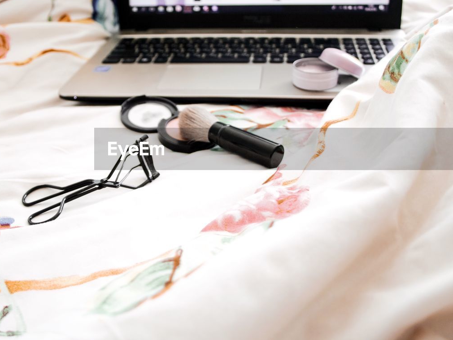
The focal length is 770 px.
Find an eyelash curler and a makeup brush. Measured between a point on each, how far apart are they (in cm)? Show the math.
Eyelash curler: pixel (93, 184), depth ≈ 61.4 cm
Makeup brush: pixel (228, 137), depth ≈ 64.6 cm
Offset in the image plane ≈ 11.5 cm
Depth offset = 64.6 - 61.4 = 3.2 cm
Distance = √(offset in the image plane² + depth offset²) = √(11.5² + 3.2²) = 11.9 cm
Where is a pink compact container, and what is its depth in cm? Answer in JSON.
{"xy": [324, 70], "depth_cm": 75.7}
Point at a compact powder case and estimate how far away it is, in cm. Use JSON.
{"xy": [158, 121], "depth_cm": 72.1}
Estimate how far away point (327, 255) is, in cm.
45.3
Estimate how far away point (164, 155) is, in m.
0.67
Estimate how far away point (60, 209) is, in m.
0.59
